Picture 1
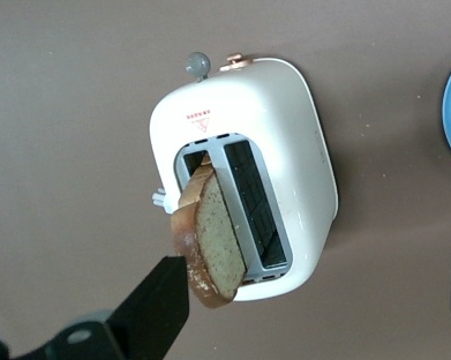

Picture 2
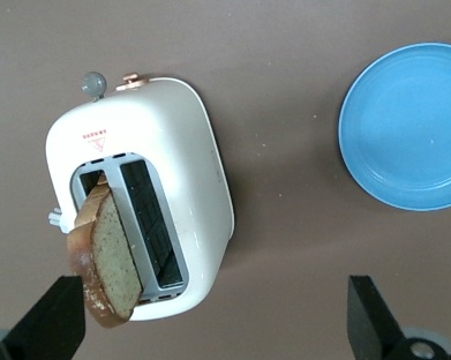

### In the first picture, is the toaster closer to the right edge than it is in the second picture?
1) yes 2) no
1) yes

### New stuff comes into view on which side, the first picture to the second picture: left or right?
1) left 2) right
2) right

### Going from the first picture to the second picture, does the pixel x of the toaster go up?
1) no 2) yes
1) no

